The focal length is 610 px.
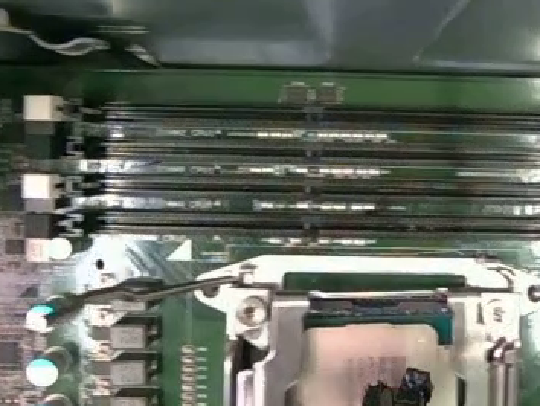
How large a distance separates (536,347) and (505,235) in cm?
3.5

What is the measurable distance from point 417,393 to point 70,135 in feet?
0.37

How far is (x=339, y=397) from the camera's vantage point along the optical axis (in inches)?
6.75

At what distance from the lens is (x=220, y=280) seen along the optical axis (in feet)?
0.58

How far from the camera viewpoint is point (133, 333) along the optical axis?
178mm

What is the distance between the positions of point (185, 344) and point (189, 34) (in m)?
0.09

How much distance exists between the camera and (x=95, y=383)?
18.7cm

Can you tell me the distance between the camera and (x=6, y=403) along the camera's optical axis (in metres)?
0.19

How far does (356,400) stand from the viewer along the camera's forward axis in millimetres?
171

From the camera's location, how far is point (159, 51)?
17.2cm

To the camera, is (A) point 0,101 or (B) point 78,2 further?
(A) point 0,101

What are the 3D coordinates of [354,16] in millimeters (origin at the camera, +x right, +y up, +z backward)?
(17, 37, -118)

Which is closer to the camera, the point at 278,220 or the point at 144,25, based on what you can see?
the point at 144,25

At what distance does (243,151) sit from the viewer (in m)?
0.18

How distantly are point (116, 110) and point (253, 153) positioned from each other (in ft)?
0.13

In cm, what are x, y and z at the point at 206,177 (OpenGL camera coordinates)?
(-1.8, 0.7, -17.8)

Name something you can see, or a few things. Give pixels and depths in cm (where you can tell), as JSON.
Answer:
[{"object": "cpu", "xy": [334, 351], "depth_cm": 17.0}, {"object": "thin wire lever", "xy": [145, 289]}]
